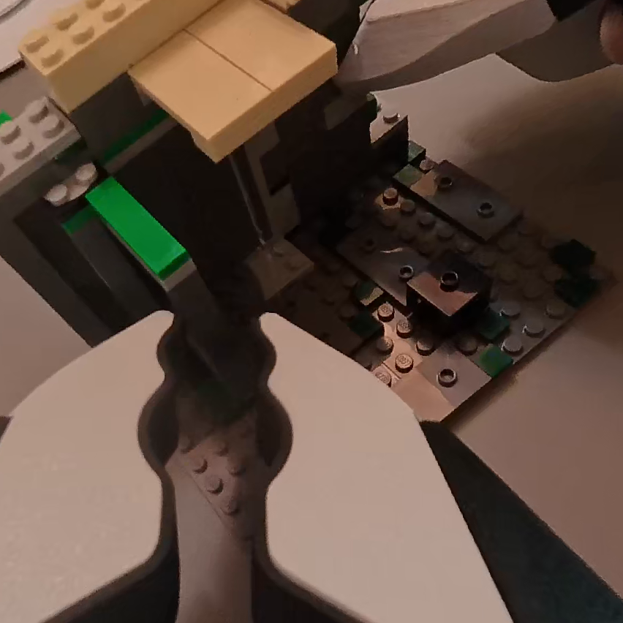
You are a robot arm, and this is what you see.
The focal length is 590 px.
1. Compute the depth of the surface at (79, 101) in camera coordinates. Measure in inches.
4.9
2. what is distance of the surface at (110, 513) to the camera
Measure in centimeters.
7.2
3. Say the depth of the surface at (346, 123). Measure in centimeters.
18.7
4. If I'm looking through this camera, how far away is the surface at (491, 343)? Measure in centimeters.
17.4
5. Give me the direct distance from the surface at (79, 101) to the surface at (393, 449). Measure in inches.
3.8
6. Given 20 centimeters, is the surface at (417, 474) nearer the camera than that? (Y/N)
Y
